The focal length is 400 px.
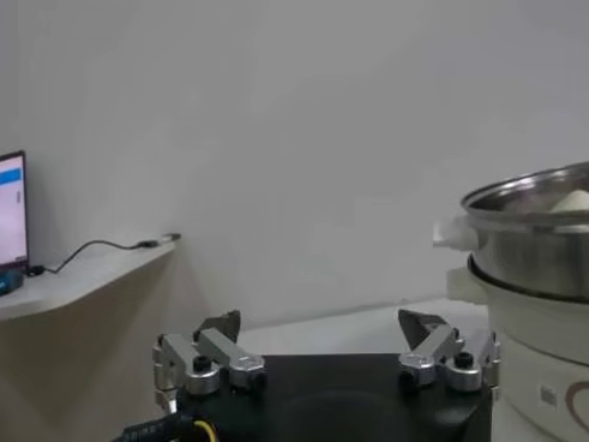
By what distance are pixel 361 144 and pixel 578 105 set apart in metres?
0.362

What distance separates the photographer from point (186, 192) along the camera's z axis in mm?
790

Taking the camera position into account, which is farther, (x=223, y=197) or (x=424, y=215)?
(x=223, y=197)

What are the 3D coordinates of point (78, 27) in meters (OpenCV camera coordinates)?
(-0.419, -0.375, 0.768)

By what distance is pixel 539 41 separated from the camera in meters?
0.650

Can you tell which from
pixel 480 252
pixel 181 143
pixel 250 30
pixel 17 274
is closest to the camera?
pixel 480 252

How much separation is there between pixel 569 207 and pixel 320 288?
454 mm

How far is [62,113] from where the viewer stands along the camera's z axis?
0.802 meters

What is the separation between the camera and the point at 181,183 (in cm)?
78.8

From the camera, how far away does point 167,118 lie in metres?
0.771

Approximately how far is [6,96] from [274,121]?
0.565m

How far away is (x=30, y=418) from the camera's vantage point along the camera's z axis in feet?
3.112

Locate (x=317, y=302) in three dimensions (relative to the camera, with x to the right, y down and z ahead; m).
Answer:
(0.045, 0.161, 0.787)

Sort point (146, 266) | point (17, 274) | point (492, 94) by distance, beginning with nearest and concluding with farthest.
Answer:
point (17, 274), point (492, 94), point (146, 266)

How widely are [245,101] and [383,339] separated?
487mm

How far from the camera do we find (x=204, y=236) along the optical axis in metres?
0.800

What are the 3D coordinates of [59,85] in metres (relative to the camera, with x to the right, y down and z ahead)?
(-0.472, -0.270, 0.794)

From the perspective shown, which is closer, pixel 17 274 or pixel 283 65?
pixel 17 274

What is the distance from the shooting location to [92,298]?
86.3 cm

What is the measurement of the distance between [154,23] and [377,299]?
2.210ft

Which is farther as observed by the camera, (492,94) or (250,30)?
(250,30)

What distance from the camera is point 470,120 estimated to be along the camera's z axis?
0.687m

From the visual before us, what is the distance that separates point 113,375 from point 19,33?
74.3cm
